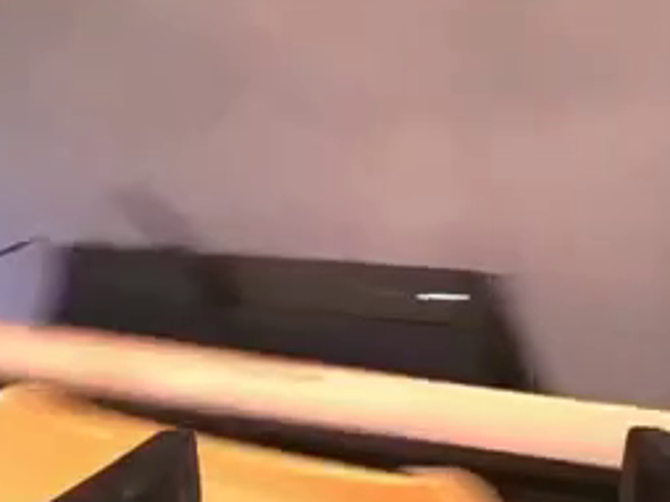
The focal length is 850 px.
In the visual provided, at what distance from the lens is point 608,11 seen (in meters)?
1.371

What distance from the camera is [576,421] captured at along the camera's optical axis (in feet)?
1.018

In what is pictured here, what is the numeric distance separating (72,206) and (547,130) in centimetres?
86.6

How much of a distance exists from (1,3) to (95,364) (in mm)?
1723

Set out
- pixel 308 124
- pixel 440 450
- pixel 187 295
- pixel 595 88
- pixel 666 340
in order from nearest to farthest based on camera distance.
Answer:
pixel 440 450
pixel 187 295
pixel 666 340
pixel 595 88
pixel 308 124

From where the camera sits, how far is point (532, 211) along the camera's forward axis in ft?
4.224

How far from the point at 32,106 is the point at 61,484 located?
1.530 meters

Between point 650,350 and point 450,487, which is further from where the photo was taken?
point 650,350

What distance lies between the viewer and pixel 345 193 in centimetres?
140.9

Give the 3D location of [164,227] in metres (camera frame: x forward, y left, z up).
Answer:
(1.511, 0.300, 0.039)

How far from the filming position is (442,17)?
1.475 meters

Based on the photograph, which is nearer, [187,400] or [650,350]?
[187,400]

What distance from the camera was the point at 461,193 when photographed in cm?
133.8

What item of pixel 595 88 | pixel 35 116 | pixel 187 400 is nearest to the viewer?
pixel 187 400

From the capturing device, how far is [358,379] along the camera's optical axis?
35.0 centimetres

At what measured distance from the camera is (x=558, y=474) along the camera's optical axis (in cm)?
30.0

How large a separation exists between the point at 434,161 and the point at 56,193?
28.70 inches

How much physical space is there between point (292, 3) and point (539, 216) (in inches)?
25.18

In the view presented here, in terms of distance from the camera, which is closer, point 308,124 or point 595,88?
point 595,88

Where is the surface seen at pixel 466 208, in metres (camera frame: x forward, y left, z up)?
(1.325, -0.202, 0.063)

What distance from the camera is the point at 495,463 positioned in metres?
0.312

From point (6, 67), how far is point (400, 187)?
93.7 cm

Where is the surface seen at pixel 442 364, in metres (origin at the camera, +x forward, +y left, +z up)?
(0.702, -0.089, -0.094)
